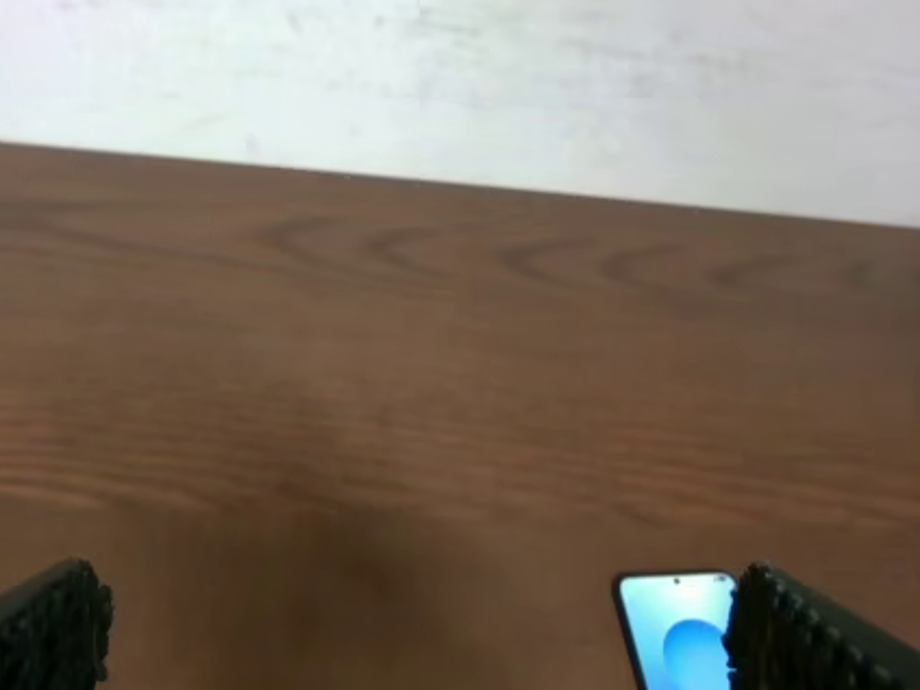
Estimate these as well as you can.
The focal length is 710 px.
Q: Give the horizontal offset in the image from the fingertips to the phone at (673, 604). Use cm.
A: 14.0 centimetres to the right
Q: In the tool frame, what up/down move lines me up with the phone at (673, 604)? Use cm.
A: 23.1 centimetres down
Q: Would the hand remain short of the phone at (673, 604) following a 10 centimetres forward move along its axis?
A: yes
